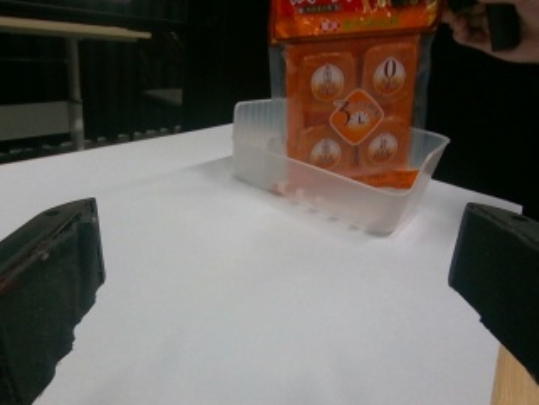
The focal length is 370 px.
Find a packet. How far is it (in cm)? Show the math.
Location: (351, 46)
Endpoints: (273, 94), (423, 94)
Size in pixels = 423 - 273 = 150 px
Physical size ≈ 16.7 cm
Depth = focal length · physical size / size in pixels = 370 · 16.7 / 150 = 41.2 cm
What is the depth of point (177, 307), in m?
0.25
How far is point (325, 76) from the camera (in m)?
0.40
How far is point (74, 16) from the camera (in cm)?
109.0
